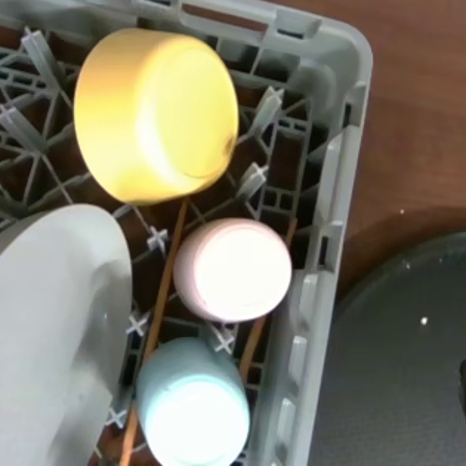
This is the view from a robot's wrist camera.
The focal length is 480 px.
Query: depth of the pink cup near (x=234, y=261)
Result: 278 mm
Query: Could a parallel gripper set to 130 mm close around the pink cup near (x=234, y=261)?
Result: yes
